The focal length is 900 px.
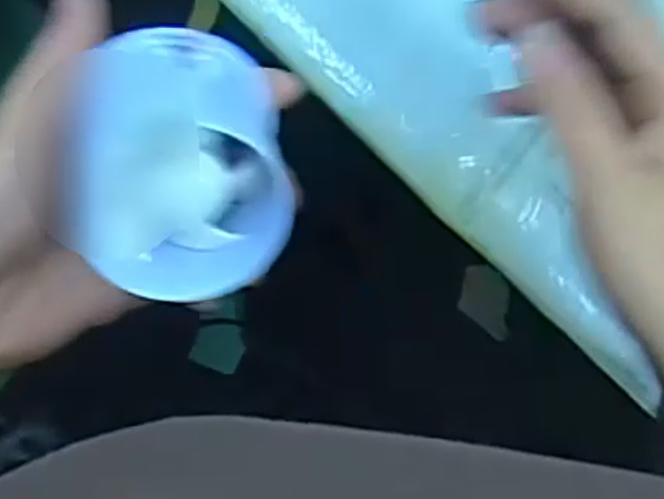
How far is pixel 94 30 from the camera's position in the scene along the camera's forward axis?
243 millimetres

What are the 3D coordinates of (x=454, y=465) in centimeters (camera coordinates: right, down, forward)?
(2.4, 4.2, 18.0)

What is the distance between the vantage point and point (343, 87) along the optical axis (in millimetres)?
420

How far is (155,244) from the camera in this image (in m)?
0.237

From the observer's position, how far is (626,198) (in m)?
0.239

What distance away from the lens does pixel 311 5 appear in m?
0.415

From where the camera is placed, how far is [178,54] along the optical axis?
0.239 meters

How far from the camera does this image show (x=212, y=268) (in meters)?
0.239

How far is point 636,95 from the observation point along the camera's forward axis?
0.816ft

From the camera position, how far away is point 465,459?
0.182 metres

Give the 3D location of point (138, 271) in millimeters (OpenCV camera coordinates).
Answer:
(-50, 5, 233)
